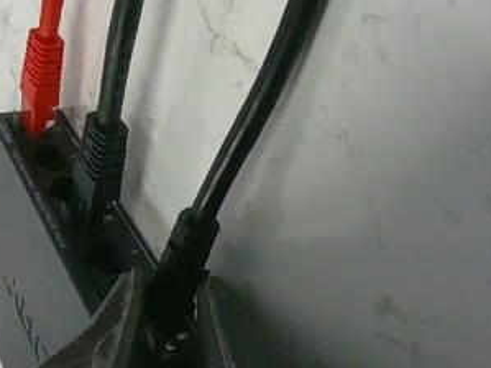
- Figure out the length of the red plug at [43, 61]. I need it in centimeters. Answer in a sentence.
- Based on the photo, the length of the red plug at [43, 61] is estimated at 3.2 centimeters.
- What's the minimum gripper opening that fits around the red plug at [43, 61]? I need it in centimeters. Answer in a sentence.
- A gripper closing on the red plug at [43, 61] needs an opening of about 1.3 centimeters.
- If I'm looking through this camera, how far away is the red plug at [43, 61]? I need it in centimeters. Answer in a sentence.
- From the lens, the red plug at [43, 61] is about 19.3 centimeters away.
